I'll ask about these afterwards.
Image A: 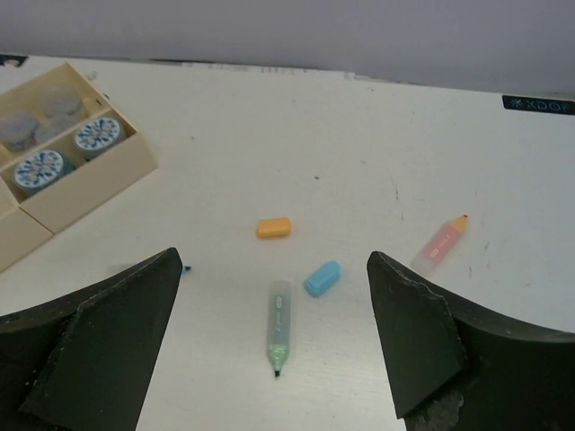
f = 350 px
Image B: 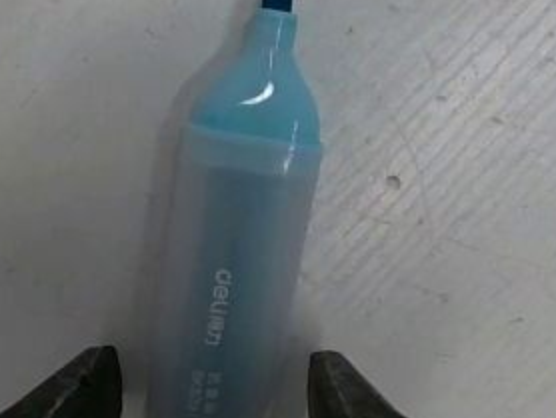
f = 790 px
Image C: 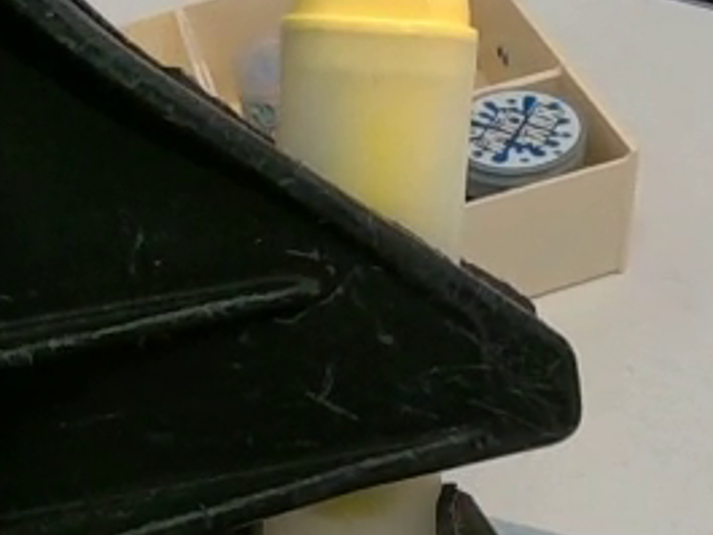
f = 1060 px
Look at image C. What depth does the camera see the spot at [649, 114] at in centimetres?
~60.2 cm
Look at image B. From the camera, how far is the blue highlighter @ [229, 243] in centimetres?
~12.9 cm
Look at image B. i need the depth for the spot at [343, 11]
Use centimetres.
~14.0 cm
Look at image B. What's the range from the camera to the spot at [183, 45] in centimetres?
~13.7 cm
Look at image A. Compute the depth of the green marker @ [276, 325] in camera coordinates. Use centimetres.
~38.2 cm
